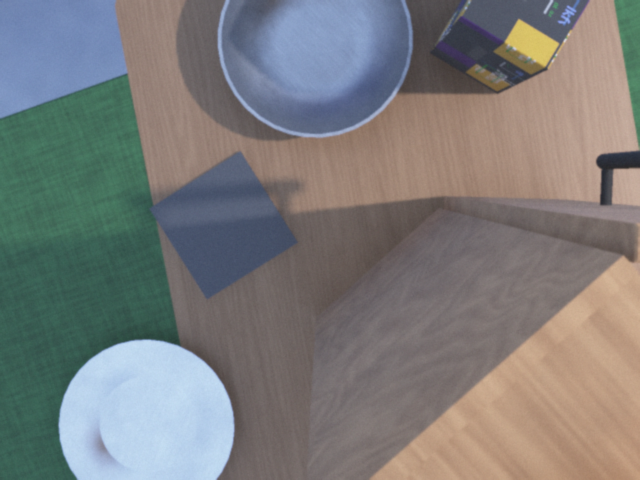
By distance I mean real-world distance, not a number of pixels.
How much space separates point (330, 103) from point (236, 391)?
281mm

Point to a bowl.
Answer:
(315, 60)

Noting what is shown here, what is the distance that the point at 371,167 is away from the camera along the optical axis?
985 millimetres

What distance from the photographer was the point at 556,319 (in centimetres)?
37.9

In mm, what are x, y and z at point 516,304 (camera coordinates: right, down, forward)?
(81, 26, 438)

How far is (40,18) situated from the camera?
73.73 inches

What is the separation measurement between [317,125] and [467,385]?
588mm

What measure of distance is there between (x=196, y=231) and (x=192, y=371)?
12.9 cm

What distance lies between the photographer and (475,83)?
0.980 metres

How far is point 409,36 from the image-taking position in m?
0.935

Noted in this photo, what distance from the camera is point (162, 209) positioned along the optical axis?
0.984 meters

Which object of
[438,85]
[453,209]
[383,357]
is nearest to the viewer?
[383,357]

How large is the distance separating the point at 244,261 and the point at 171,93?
6.63 inches

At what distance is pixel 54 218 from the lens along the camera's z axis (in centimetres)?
98.9

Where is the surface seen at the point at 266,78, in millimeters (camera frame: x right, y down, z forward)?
(-49, -147, 971)

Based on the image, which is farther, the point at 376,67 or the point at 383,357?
the point at 376,67

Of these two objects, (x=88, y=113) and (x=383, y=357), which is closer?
(x=383, y=357)

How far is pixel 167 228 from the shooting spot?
985 millimetres
